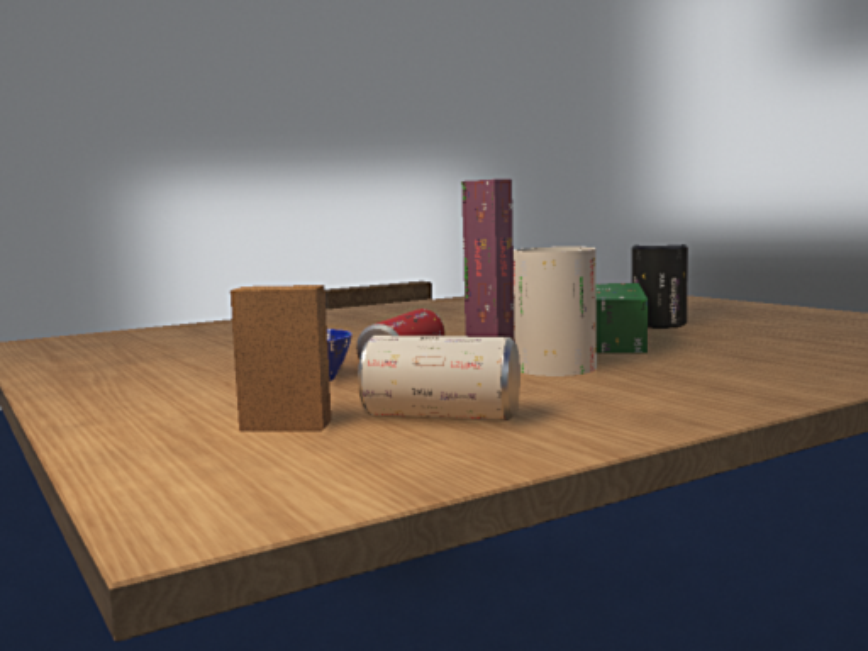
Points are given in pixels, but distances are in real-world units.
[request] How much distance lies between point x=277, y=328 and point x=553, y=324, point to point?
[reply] approx. 30 centimeters
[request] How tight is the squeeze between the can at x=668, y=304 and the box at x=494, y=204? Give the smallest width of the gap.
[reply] approx. 27 centimeters
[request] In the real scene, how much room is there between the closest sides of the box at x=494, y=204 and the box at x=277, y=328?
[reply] approx. 28 centimeters
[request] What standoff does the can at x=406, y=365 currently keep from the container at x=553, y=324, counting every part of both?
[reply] approx. 14 centimeters
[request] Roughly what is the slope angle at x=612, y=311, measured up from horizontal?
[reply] approx. 90°
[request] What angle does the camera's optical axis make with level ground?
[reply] approx. 8°
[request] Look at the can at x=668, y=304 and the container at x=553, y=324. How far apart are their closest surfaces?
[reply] approx. 25 centimeters
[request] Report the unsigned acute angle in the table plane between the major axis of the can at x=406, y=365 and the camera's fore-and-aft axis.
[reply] approx. 75°
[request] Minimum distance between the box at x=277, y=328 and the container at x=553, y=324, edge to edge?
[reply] approx. 25 centimeters
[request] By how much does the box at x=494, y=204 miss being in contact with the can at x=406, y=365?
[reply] approx. 20 centimeters
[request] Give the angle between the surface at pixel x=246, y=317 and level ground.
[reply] approx. 90°
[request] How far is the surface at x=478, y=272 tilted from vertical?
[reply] approx. 0°
